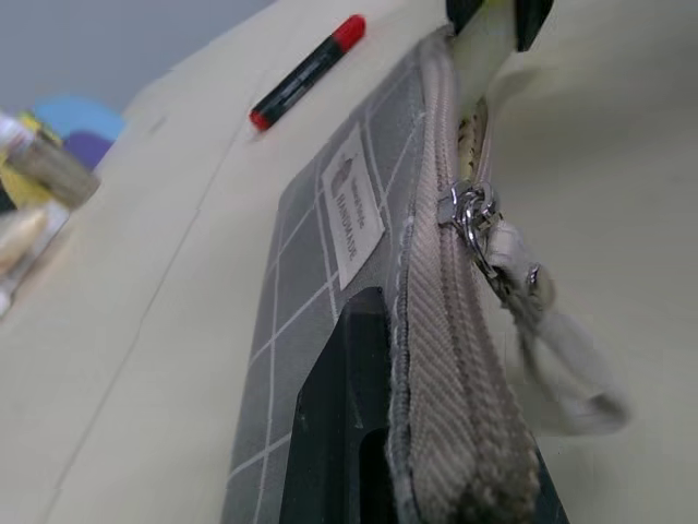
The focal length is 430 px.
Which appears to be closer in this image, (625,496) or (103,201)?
(625,496)

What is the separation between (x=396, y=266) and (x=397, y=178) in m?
0.046

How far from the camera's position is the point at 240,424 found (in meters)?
0.155

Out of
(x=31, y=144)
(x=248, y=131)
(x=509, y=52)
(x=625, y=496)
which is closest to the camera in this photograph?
(x=625, y=496)

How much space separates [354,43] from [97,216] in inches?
12.55

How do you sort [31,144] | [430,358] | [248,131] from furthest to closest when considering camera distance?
[31,144], [248,131], [430,358]

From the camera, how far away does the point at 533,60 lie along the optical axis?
0.190 metres

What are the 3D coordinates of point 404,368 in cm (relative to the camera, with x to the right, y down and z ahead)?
(0.8, 1.5, 6.3)

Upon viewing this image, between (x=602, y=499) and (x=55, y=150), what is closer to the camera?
(x=602, y=499)

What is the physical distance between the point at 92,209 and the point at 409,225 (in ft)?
1.653

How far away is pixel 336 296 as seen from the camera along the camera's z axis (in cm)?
12.8

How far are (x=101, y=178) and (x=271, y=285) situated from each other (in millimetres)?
455

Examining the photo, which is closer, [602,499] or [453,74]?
[602,499]

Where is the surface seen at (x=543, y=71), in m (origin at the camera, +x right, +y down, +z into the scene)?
(0.082, -0.082, 0.182)

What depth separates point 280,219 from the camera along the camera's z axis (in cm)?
23.2

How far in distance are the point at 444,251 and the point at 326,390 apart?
0.100 feet

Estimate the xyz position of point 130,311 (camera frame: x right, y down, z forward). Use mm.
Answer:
(-144, 31, 281)

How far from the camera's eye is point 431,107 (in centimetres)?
11.5

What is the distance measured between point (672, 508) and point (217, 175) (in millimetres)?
329

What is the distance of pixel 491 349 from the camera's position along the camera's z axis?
6.1 centimetres

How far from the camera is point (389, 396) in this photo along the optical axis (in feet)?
0.206

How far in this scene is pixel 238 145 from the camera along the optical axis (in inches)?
13.93

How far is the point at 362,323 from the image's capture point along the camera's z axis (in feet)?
0.245
